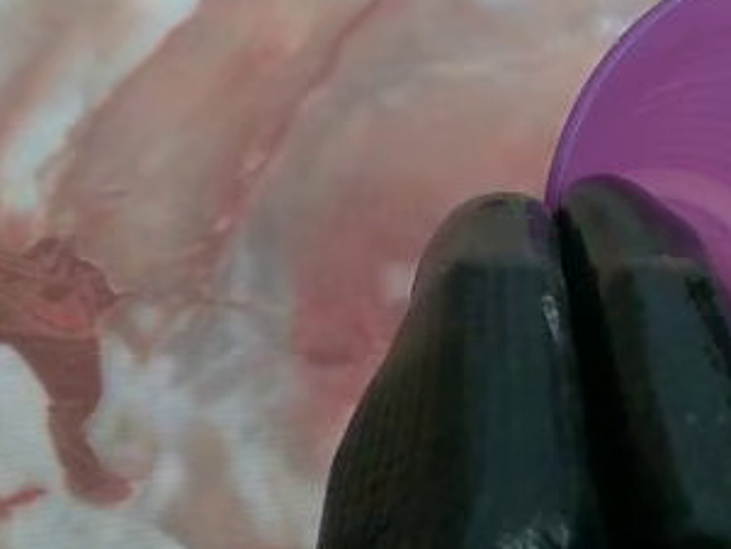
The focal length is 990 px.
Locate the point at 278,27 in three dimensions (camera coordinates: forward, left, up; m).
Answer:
(0.215, 0.019, 0.054)

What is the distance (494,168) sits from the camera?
20.2 cm

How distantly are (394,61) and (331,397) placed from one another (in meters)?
0.072

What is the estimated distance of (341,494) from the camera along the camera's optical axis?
0.067m

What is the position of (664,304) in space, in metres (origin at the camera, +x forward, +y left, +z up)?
(0.068, -0.021, -0.002)

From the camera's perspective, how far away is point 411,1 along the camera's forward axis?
0.215m

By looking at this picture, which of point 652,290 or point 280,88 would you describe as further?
point 280,88

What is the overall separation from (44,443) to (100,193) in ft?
0.162

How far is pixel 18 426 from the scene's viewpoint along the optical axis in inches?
7.64

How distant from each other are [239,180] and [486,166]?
0.051 meters

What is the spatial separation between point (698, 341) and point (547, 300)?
0.011 meters

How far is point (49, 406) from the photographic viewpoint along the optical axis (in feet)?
0.639

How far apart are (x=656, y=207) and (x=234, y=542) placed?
0.119 metres

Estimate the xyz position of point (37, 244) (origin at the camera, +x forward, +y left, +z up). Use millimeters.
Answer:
(204, 64, 6)

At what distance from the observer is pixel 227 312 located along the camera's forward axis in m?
0.198

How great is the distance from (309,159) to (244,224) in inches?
0.74

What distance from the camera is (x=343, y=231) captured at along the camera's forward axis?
0.659 ft

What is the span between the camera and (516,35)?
0.692 feet

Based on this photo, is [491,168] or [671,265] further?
[491,168]

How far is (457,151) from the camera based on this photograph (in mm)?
204

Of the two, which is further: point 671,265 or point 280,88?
point 280,88
